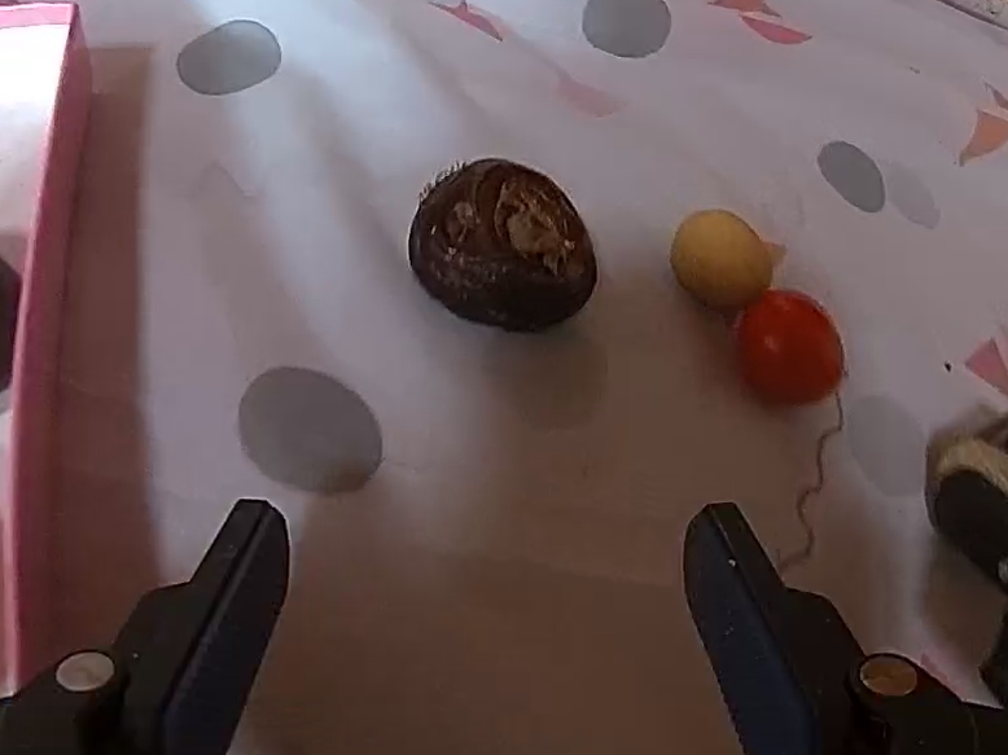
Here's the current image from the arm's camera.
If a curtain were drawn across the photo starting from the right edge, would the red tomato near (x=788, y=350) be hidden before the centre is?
yes
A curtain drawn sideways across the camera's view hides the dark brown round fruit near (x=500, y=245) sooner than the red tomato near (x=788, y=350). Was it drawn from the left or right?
left
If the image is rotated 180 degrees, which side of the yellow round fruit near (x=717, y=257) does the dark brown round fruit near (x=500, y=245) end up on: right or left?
right
